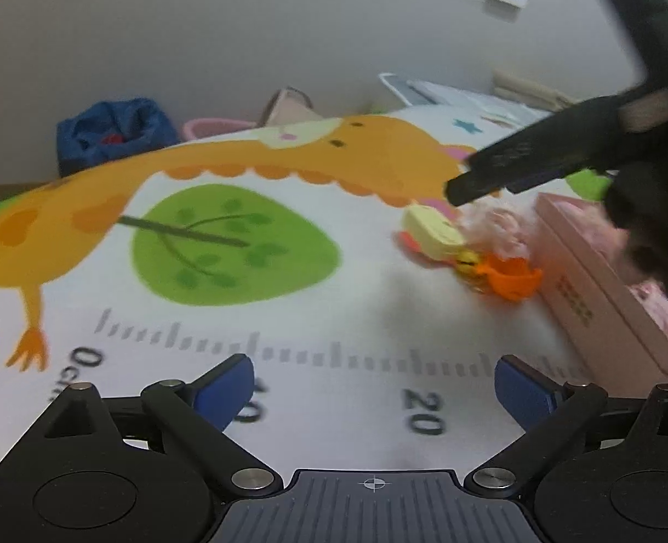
Operator: Does the spot at x=367, y=426 appear closer to the camera than the spot at x=532, y=472 in this picture? Write 1 for yes and 0 for no.
Robot: 0
Operator: Can the camera see the box right now? Write 1 for yes and 0 for no.
Robot: 1
Operator: What's the spatial distance between the spot at x=108, y=136 and the spot at x=110, y=140, in cm?
Robot: 1.8 cm.
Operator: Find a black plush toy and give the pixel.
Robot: I'd need a view that shows the black plush toy, and this one doesn't.
